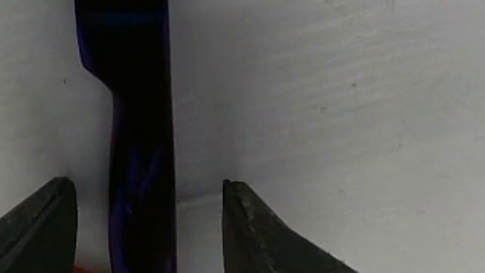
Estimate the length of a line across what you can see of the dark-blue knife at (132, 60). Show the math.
Actual span ~ 1.9 cm
Edges: (80, 61), (169, 60)
Apparent span = sqrt((169 - 80)**2 + (61 - 60)**2) = 89 px
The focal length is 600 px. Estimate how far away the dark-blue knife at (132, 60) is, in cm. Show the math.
Depth = focal length * actual span / apparent span = 600 * 1.9 / 89 = 12.8 cm
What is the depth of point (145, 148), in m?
0.138
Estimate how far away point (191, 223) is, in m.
0.156
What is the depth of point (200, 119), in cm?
13.9
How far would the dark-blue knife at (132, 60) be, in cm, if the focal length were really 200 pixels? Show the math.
Depth = focal length * actual span / apparent span = 200 * 1.9 / 89 = 4.3 cm
